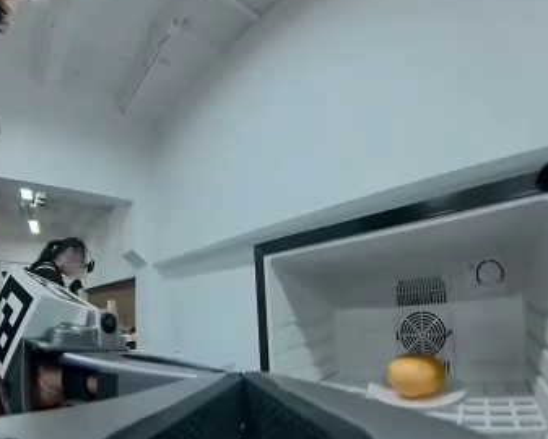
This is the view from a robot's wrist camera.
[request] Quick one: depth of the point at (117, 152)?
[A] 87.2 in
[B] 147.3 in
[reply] [A]
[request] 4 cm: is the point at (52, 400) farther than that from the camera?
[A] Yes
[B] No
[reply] [A]
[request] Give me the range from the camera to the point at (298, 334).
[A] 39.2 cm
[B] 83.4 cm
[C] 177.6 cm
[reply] [A]
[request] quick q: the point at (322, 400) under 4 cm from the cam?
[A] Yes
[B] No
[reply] [B]
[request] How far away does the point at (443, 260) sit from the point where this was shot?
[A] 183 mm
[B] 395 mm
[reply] [B]
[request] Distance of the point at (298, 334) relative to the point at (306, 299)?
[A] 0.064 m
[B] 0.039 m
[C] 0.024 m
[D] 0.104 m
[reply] [A]
